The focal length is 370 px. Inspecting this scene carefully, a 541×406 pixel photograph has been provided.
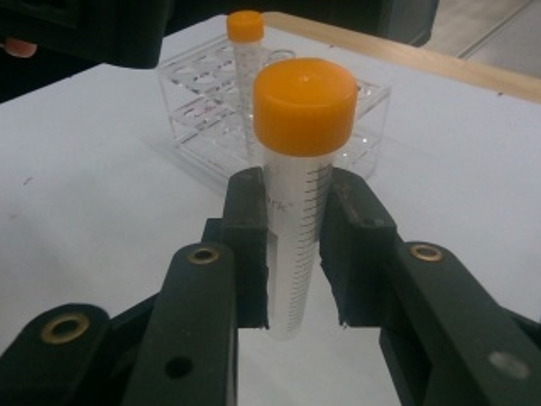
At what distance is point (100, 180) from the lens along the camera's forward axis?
0.30 meters

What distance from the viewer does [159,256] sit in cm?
24.3

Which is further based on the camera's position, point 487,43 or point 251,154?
point 487,43

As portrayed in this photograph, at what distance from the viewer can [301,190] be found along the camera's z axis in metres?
0.08

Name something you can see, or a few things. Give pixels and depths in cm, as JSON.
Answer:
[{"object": "orange-capped tube", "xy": [298, 170], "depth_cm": 8.0}]

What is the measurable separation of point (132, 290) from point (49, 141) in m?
0.20

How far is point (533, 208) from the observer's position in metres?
0.26

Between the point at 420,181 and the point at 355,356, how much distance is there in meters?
0.15

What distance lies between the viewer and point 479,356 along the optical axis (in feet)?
0.16

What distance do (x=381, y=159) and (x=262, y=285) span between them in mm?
246

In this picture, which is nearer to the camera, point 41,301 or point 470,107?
point 41,301

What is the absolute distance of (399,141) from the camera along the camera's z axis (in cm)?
31.8

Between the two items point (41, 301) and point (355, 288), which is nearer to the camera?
point (355, 288)

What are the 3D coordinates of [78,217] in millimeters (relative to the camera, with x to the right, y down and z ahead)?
(-142, 11, 270)

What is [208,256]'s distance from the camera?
0.243 feet

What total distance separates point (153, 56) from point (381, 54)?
45.3 centimetres

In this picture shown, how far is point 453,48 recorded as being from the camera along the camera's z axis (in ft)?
6.60

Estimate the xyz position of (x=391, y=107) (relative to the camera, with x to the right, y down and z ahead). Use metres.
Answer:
(0.117, -0.093, 0.357)
